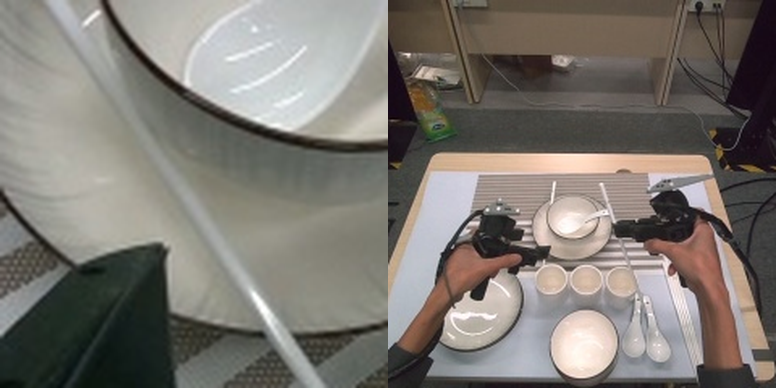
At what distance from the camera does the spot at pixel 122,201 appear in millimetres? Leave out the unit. 240
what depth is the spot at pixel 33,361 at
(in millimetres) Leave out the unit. 74
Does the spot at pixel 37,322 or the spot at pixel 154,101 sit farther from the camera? spot at pixel 154,101
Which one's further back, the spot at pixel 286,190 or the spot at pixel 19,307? spot at pixel 19,307
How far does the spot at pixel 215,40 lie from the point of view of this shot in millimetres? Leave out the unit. 239
